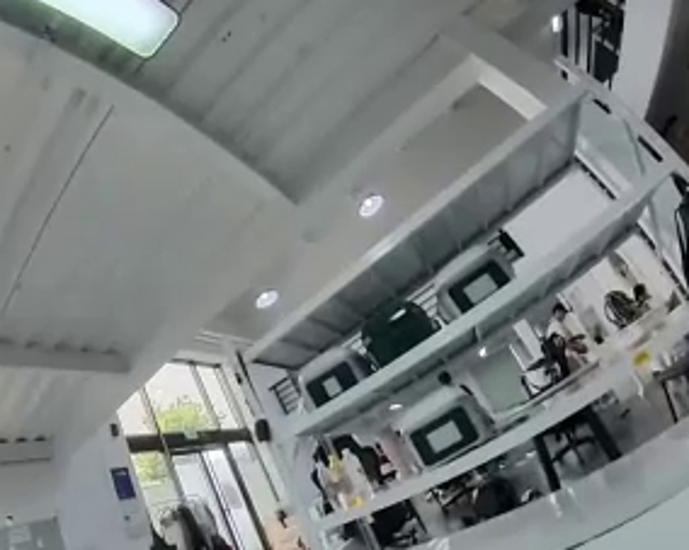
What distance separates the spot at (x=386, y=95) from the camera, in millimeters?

Around 2494 mm

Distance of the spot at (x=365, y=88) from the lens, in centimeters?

Around 245.9 cm

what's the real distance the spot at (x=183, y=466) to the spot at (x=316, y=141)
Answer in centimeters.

Around 515.0 cm

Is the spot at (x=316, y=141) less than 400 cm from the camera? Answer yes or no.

Yes

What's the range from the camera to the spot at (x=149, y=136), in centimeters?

Around 177.3 cm

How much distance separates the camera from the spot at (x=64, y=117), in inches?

Around 55.2 in

